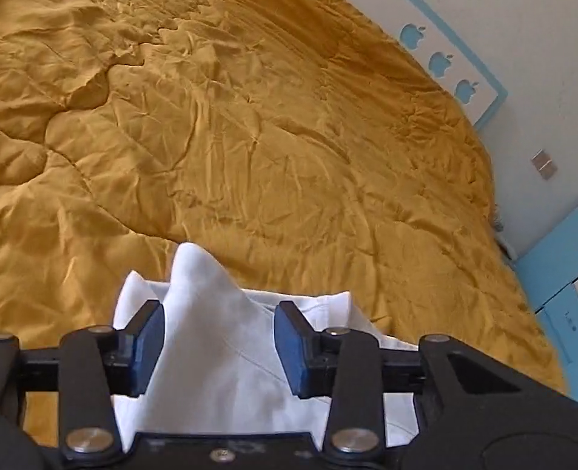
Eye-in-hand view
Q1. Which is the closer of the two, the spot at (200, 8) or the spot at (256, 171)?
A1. the spot at (256, 171)

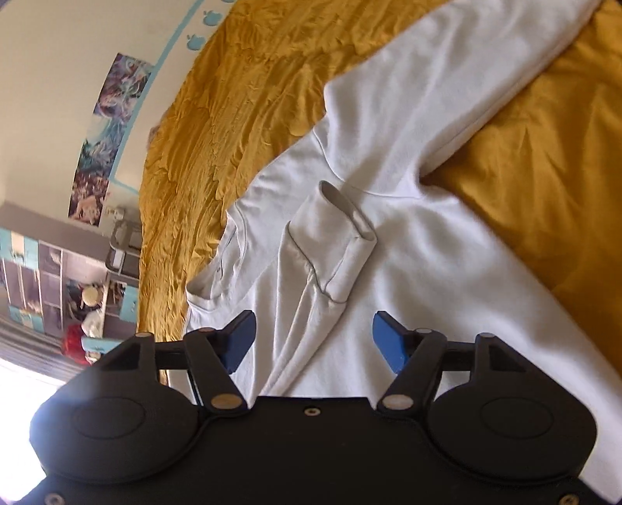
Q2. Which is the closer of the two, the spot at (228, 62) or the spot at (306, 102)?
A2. the spot at (306, 102)

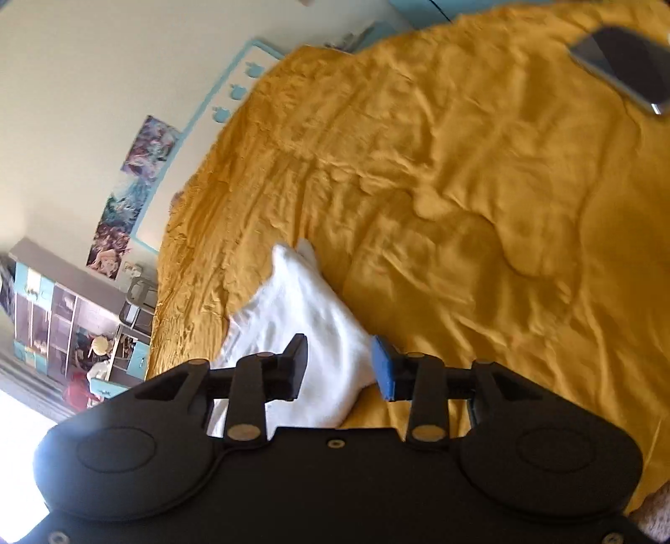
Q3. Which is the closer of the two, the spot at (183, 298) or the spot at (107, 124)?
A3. the spot at (183, 298)

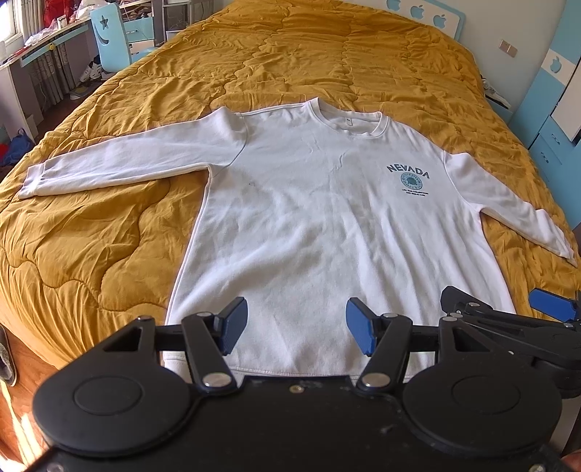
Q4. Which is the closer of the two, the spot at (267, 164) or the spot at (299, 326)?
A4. the spot at (299, 326)

